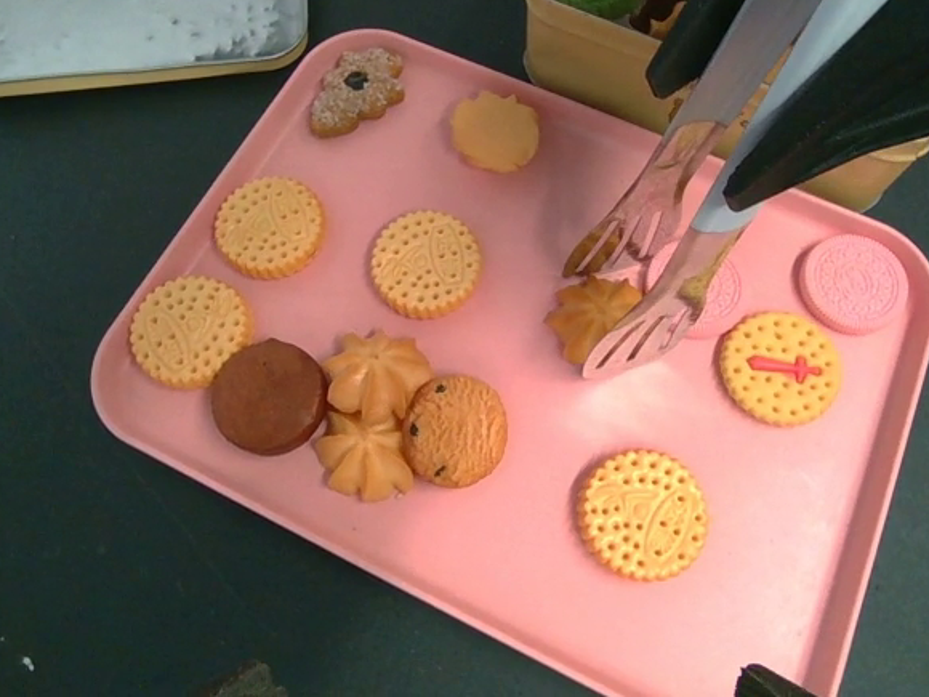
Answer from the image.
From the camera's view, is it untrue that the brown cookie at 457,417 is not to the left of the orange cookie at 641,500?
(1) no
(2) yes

2

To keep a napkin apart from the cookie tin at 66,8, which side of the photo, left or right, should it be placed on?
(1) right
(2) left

1

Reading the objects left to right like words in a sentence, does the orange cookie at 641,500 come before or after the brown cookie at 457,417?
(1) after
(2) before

1

